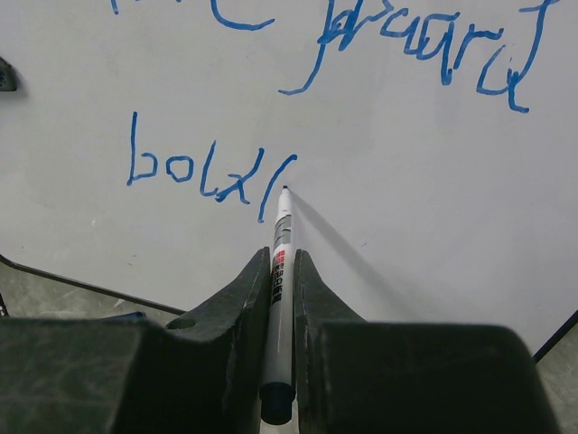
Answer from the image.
farthest of the spot at (254, 411) and the spot at (23, 202)	The spot at (23, 202)
farthest of the spot at (107, 306) and the spot at (503, 345)	The spot at (107, 306)
farthest of the spot at (311, 287) and the spot at (352, 178)	The spot at (352, 178)
